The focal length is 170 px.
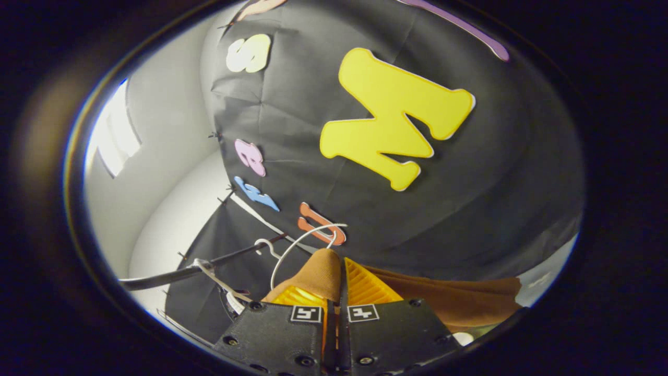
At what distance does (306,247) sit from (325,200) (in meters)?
0.606

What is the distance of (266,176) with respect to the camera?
76.1 cm

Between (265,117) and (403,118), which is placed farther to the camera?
(265,117)

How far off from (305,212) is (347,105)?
22.81 inches

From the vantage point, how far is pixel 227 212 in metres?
1.114

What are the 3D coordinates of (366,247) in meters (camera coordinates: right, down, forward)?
(0.147, 0.294, 0.741)

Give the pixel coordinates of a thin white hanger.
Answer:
(291,246)

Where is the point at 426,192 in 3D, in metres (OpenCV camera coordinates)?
(0.242, 0.001, 0.399)

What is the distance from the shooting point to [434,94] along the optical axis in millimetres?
231

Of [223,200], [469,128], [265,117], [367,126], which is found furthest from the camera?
[223,200]

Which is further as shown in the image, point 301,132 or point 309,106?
point 301,132

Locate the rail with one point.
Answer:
[172,274]

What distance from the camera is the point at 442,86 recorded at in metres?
0.211

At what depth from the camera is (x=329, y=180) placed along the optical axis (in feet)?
1.830

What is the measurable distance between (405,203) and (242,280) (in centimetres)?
120.7

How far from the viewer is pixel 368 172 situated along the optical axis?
0.455m

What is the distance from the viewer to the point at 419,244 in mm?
555

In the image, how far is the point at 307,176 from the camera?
0.604 metres

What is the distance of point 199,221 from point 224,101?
5.725 feet
